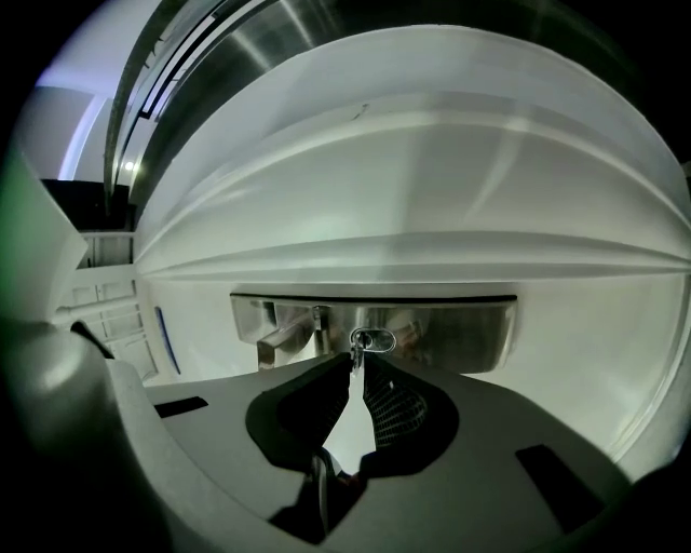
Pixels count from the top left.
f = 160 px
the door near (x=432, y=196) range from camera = 9.0 centimetres
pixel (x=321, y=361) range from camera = 9.2 centimetres
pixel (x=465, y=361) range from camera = 12.2 centimetres
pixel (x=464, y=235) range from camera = 8.9 centimetres
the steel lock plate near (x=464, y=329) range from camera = 11.8 centimetres
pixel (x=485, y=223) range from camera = 8.3 centimetres
